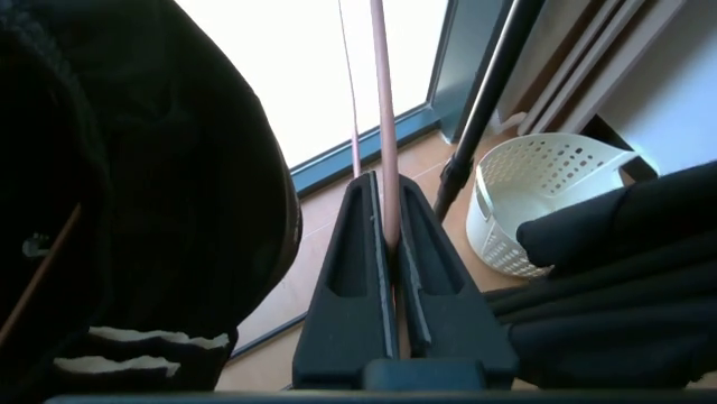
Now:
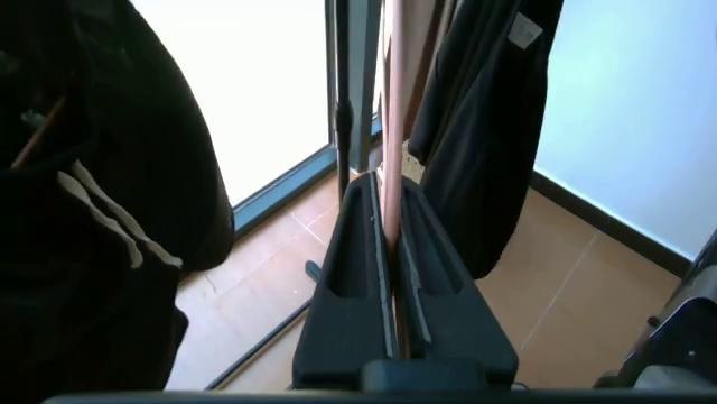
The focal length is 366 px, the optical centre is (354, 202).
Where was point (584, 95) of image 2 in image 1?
out of view
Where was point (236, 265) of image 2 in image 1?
[304, 222]
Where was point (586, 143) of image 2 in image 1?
out of view
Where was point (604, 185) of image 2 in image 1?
out of view
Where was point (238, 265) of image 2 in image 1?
[305, 222]
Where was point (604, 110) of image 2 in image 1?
out of view
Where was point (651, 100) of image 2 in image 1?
out of view
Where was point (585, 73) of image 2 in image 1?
out of view
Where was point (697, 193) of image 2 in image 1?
out of view
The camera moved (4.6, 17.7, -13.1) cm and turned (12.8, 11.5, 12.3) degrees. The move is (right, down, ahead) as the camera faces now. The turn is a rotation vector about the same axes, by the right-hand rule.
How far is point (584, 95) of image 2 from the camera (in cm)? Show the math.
In image 1: out of view, so can't triangulate
Depth ≈ 114.4 cm
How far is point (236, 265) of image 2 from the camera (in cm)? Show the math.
In image 1: (304, 222)
Lens distortion: small
Corrected for the turn = (304, 222) rotated by (-12.8, -11.5, -12.3) degrees = (238, 329)
Parallax in y = 329 - 265 = 64 px
Pixels from centre = 329 - 202 = 127 px
Depth = (focal length × move down - pixels from centre × move ahead) / parallax = (366 × 17.7 - 127 × (-13.1)) / 64 = (6478.2 - (-1663.7)) / 64 = 8141.9 / 64 = 127.2 cm
